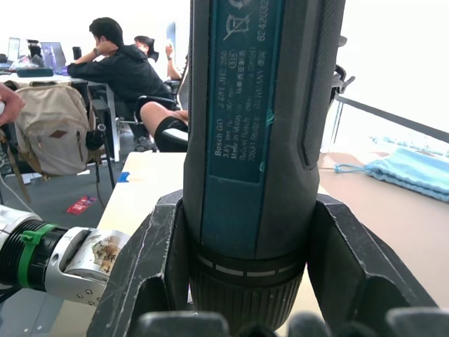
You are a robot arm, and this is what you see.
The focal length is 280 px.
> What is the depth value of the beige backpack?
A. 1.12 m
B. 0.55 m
A
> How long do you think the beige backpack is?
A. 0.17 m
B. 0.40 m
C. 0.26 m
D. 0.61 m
B
